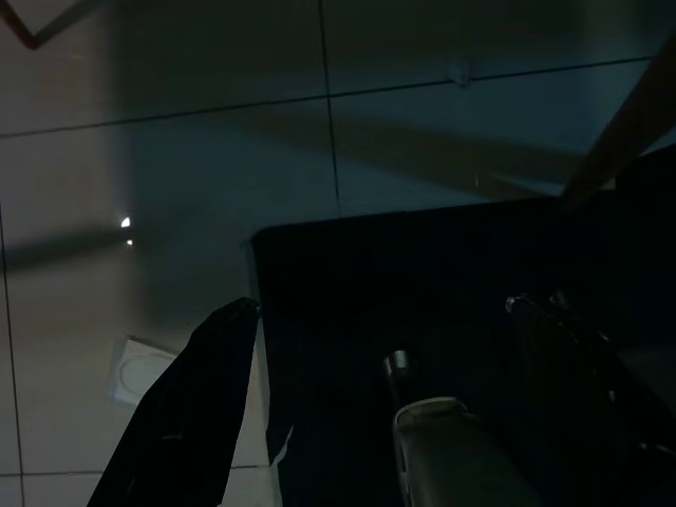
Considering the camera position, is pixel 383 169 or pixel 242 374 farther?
pixel 383 169

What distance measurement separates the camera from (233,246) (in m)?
0.636

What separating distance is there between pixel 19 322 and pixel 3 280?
71mm

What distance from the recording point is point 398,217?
2.043ft

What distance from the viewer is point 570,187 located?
523mm

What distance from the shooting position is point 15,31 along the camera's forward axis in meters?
0.647

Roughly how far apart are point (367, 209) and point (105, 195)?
0.401 m

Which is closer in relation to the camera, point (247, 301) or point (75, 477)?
point (247, 301)

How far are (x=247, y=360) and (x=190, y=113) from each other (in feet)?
2.067

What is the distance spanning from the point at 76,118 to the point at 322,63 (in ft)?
1.283

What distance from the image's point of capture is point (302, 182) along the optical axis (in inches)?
24.91

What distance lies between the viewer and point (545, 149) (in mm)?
608

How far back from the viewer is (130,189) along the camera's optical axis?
65.2 cm

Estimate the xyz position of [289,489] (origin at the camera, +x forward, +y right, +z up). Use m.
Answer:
(0.620, -0.077, -0.346)

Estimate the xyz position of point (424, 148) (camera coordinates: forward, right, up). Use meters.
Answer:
(0.622, 0.117, 0.149)

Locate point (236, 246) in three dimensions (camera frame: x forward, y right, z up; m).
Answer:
(0.636, -0.158, 0.007)

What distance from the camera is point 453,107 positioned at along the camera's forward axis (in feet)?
2.030

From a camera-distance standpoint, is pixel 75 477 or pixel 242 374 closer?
pixel 242 374

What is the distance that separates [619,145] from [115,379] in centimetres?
70.8

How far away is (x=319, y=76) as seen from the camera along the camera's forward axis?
63.5 cm

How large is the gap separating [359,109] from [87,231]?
454 mm
